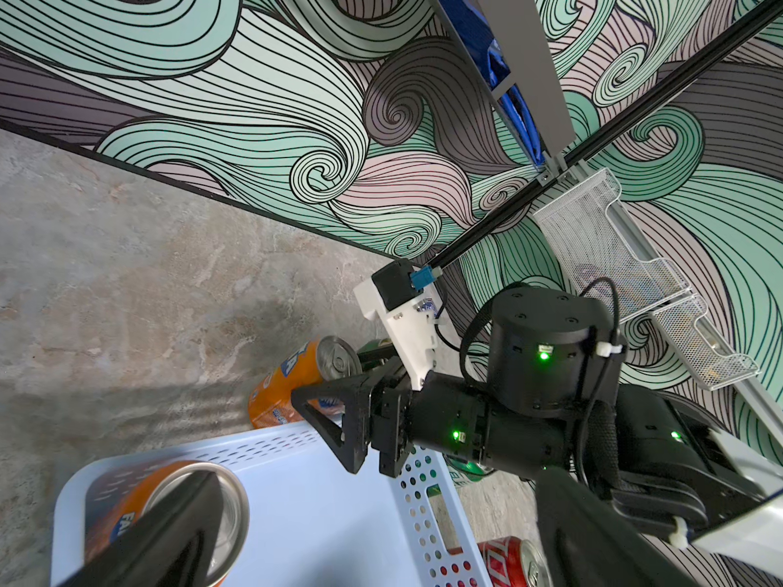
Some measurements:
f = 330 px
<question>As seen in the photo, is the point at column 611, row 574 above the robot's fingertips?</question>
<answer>No.</answer>
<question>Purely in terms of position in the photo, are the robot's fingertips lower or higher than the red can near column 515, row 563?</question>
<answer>In the photo, the robot's fingertips appear higher than the red can near column 515, row 563.</answer>
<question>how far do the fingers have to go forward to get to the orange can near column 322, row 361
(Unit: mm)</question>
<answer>About 172 mm.</answer>
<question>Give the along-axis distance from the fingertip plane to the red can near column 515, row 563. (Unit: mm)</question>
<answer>Estimated 131 mm.</answer>
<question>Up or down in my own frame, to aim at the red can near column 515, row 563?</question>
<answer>It has to go down to point at the red can near column 515, row 563.</answer>
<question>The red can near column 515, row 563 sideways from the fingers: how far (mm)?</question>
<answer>148 mm right, more or less.</answer>
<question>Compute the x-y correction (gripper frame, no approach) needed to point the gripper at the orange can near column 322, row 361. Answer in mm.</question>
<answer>To center the orange can near column 322, row 361 on the tool axis, the gripper moves 48 mm left and 88 mm down.</answer>
